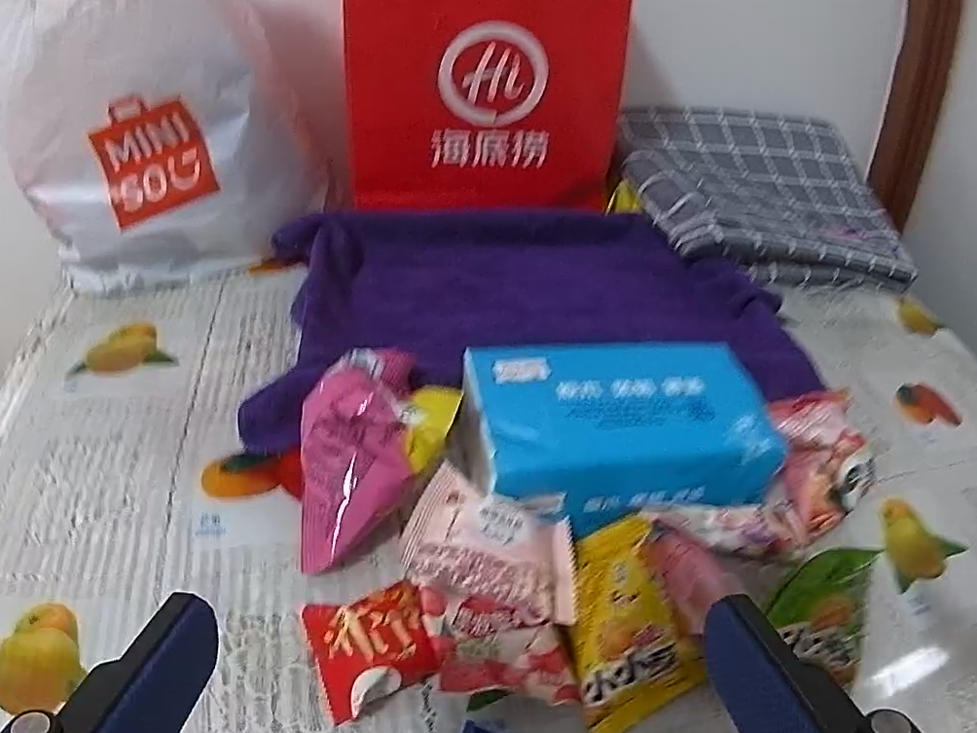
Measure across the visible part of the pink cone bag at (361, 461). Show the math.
True size: about 5.4 cm
Endpoints: (300, 461), (412, 461)
Apparent size = 412 - 300 = 112 px
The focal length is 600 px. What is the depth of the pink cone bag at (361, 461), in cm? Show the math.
Distance = focal length * true size / apparent size = 600 * 5.4 / 112 = 28.9 cm
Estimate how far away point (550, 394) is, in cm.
28.3
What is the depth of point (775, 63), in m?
0.527
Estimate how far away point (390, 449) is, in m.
0.277
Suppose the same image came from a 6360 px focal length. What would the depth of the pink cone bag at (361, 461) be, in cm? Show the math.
Distance = focal length * true size / apparent size = 6360 * 5.4 / 112 = 306.6 cm
